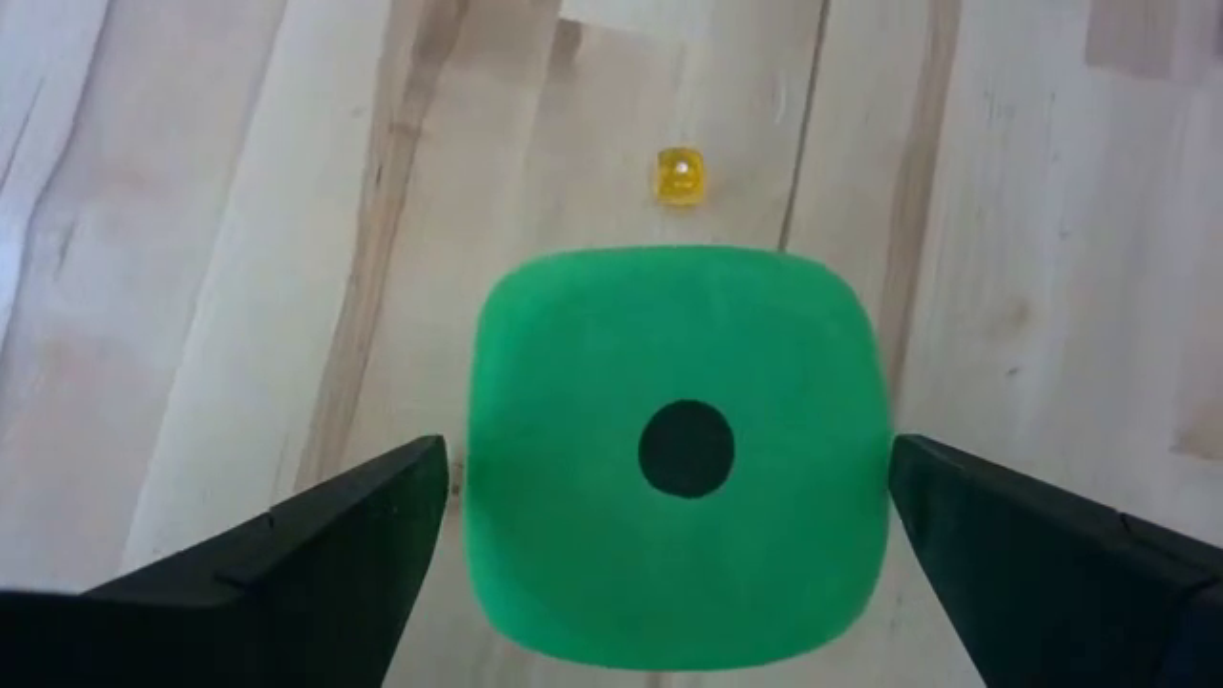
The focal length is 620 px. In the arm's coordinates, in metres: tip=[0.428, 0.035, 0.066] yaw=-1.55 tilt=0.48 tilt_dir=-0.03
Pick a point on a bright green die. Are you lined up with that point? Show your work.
Bright green die: at (681, 436)
Spot straight below the gripper: (673, 456)
Offset right in the picture ~ 0.001 m
Offset up in the picture ~ 0.003 m
Picture right, in the arm's axes = (cos(yaw), sin(yaw)) = (cos(-1.55), sin(-1.55)) = (0.021, -1.000)
Picture up, in the arm's axes = (-sin(yaw), cos(yaw)) = (1.000, 0.021)
Move = offset right * picture right + offset up * picture up = 0.001 * (0.021, -1.000) + 0.003 * (1.000, 0.021) = (0.003, -0.001) m
Target = tip + move = (0.428, 0.035) + (0.003, -0.001) = (0.431, 0.034) m
Length of the move = sqrt(0.003**2 + (-0.001)**2) = 0.003 m
Lined up (within 0.02 m)? 0.003 < 0.02, so yes
